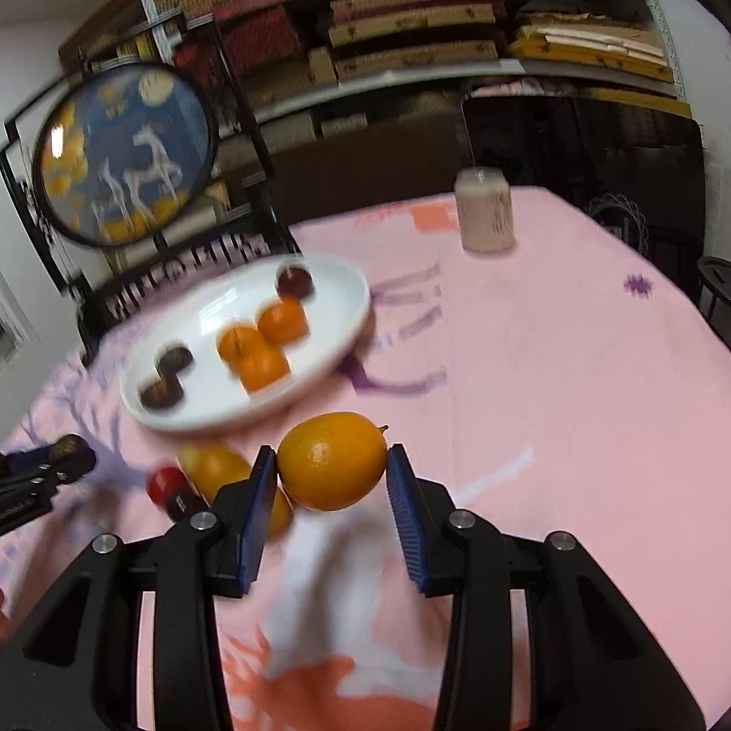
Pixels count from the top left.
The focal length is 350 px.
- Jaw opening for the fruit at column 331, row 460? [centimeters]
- 3.8 cm
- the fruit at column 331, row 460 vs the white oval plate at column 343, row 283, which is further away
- the white oval plate
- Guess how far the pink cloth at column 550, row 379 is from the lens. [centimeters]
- 19.9 cm
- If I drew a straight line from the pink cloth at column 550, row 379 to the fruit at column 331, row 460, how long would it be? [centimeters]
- 17.1 cm
